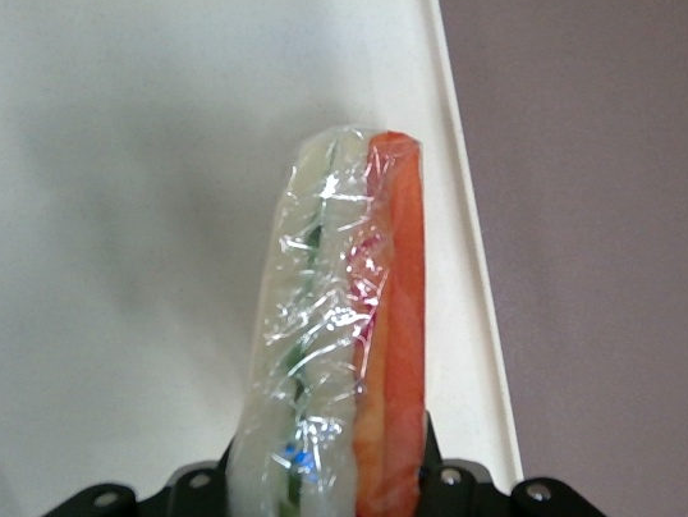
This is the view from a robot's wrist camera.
[request] What's the camera depth reading for the sandwich at (342,351)? Roughly is fine.
[reply] 12 cm
[request] Quick one: depth of pixel (150,433)? Roughly is fine.
[reply] 22 cm
[request] Tell me the distance from the viewpoint to pixel (666,4). Roughly is fine.
[reply] 20 cm
[request] From where this photo was taken, how far away is pixel (313,451)? Roughly is fine.
[reply] 11 cm
[request] Distance from camera to pixel (569,341): does it exceed 50 cm?
[reply] No
